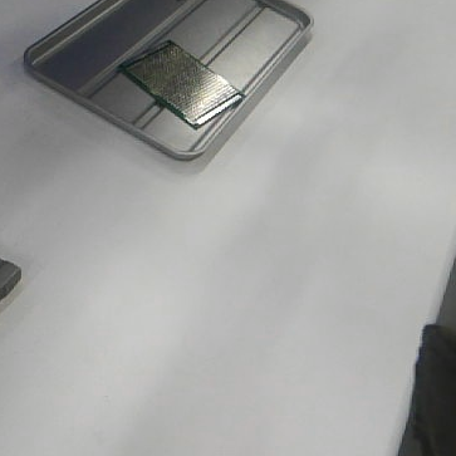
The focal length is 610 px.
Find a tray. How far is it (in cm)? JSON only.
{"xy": [246, 34], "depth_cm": 52.5}
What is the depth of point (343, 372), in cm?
34.6
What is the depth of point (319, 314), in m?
0.367
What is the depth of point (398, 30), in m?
0.591
